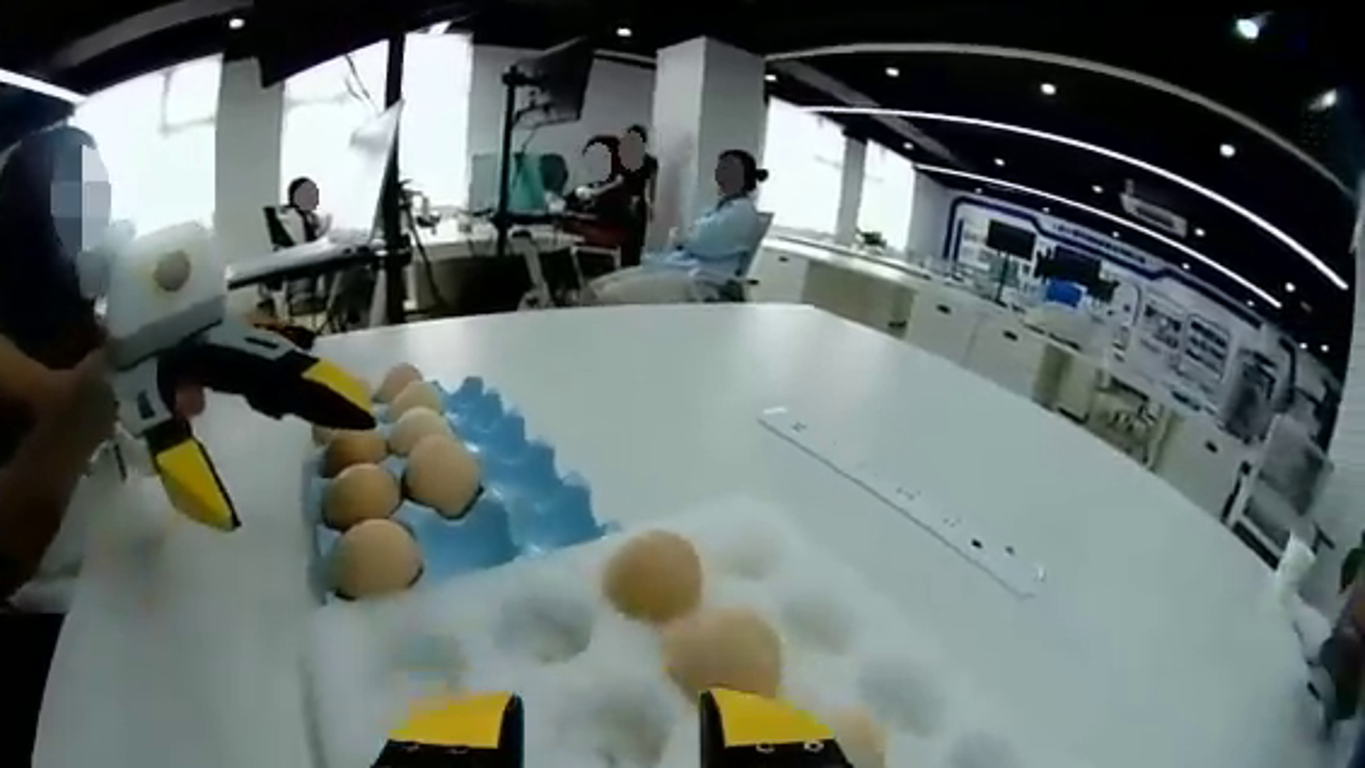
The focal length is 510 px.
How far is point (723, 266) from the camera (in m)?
2.07
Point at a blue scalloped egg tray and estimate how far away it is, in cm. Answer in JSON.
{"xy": [530, 510], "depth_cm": 26.9}
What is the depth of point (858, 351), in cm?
76.6
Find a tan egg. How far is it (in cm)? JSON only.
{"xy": [653, 583], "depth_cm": 19.9}
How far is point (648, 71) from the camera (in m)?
4.09
